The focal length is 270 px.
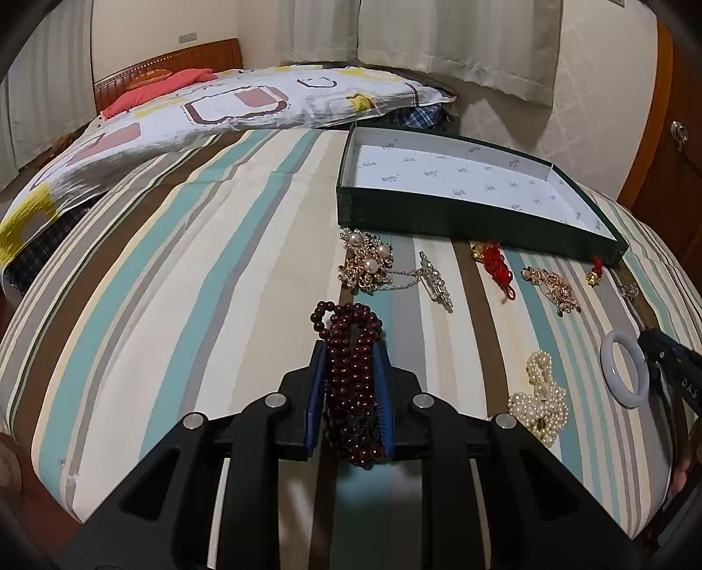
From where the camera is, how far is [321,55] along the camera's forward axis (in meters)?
0.994

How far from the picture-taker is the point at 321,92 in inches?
24.46

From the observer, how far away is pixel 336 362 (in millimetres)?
116

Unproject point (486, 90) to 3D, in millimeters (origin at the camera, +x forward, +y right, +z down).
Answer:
(711, 498, -705)

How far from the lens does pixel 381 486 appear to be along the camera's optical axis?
0.093 meters

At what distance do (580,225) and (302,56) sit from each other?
1.553 m

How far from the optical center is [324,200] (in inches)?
9.36

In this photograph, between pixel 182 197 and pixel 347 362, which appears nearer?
pixel 347 362

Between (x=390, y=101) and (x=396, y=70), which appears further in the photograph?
(x=396, y=70)

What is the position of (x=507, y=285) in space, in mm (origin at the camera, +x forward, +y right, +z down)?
(172, 113, 2)

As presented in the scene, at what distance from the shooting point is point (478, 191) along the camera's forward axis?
27.5cm

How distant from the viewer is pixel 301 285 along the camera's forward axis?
16.8cm

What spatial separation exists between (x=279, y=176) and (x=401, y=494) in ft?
0.956

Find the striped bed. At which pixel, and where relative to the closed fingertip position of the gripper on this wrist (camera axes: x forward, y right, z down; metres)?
(197, 272), offset (0.041, -0.110, -0.042)

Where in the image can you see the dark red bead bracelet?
(351, 350)

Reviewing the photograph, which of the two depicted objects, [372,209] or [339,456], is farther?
[372,209]

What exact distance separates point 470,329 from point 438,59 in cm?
99.7

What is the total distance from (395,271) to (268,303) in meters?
0.085

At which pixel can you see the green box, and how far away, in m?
(478, 219), 0.191 m

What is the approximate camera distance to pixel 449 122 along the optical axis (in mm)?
914
